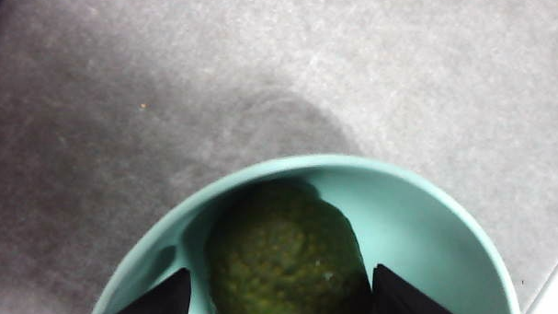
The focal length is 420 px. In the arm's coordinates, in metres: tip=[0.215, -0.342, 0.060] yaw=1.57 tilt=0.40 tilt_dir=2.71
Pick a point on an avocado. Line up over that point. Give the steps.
Avocado: pixel (290, 296)
Where the gripper would land: (286, 278)
Offset right in the image ≈ -0.003 m
Offset up in the image ≈ 0.000 m
Image right, in the arm's axes = (cos(yaw), sin(yaw)) = (cos(1.57), sin(1.57)) = (0.001, 1.000)
Image up, in the arm's axes = (-sin(yaw), cos(yaw)) = (-1.000, 0.001)
Move = offset right * image right + offset up * image up = -0.003 * (0.001, 1.000) + 0.000 * (-1.000, 0.001) = (0.000, -0.003) m
New position = tip + move = (0.215, -0.342) + (0.000, -0.003) = (0.215, -0.345) m
Length of the move = sqrt(0.000^2 + (-0.003)^2) = 0.003 m
Lined up to begin with (within 0.02 m)? 0.003 < 0.02, so yes
